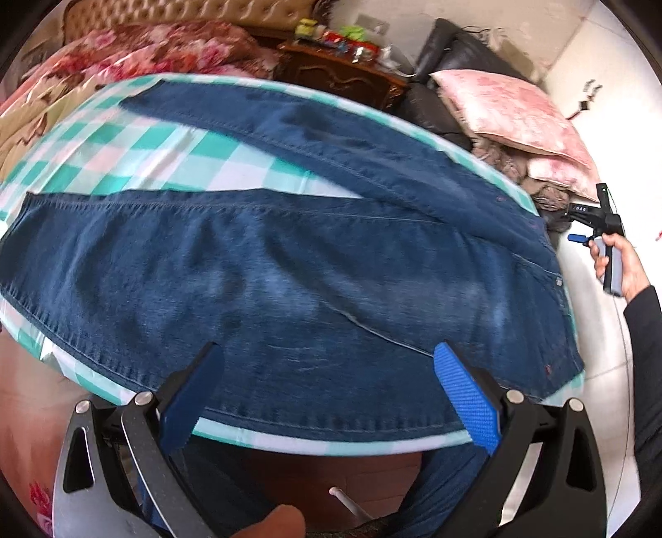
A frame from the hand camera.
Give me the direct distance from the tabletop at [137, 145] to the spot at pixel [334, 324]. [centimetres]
My estimate is 36.3 cm.

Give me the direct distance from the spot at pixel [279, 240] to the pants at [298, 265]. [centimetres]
My estimate is 2.9 cm.

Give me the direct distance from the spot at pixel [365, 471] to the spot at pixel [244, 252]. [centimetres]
My estimate is 80.3 cm.

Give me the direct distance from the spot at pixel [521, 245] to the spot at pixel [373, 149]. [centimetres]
My estimate is 28.6 cm.

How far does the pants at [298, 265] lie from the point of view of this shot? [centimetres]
About 22.0 cm.

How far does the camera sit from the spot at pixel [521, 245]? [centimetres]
Maybe 32.4 cm.

